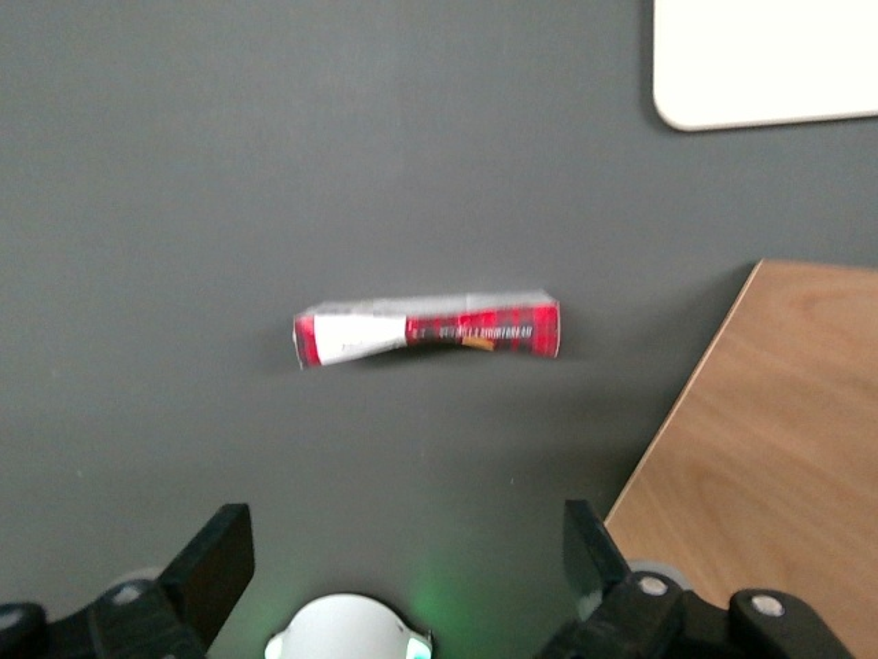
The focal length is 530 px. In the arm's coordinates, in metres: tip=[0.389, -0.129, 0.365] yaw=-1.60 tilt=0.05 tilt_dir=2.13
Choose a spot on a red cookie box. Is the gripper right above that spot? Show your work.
Red cookie box: at (427, 332)
Where the gripper would land: (439, 340)
Gap right in the picture ≈ -0.009 m
Gap up in the picture ≈ 0.006 m
Picture right, in the arm's axes = (cos(yaw), sin(yaw)) = (cos(-1.60), sin(-1.60)) = (-0.029, -1.000)
Picture up, in the arm's axes = (-sin(yaw), cos(yaw)) = (1.000, -0.029)
Move = gap right · picture right + gap up · picture up = -0.009 · (-0.029, -1.000) + 0.006 · (1.000, -0.029) = (0.006, 0.009) m
New position = tip + move = (0.389, -0.129) + (0.006, 0.009) = (0.395, -0.120) m
Distance to move = √(0.006² + 0.009²) = 0.011 m
Lined up (within 0.02 m)? 0.011 < 0.02, so yes
